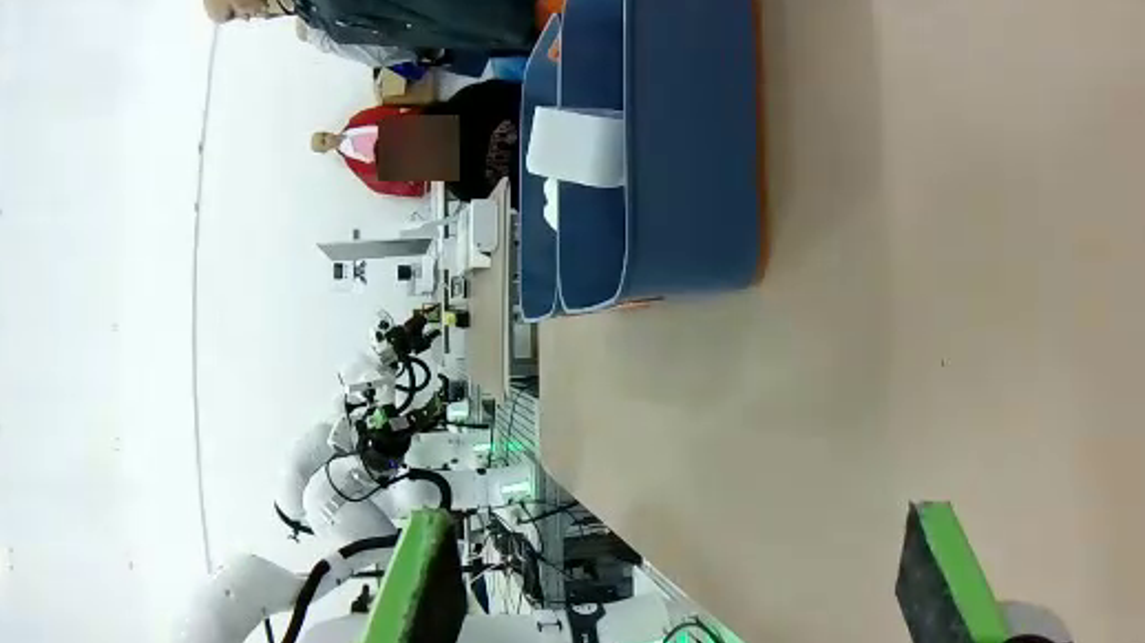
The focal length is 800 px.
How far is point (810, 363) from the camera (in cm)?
45.7
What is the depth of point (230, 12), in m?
1.878
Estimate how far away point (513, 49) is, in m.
2.188
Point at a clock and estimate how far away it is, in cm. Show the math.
Position in the image: (573, 144)
Edge pixels: (574, 181), (579, 113)
Size in pixels = √((579 - 574)² + (181 - 113)²) = 68 px
True size ≈ 5.0 cm
Depth = focal length × true size / size in pixels = 800 × 5.0 / 68 = 58.8 cm
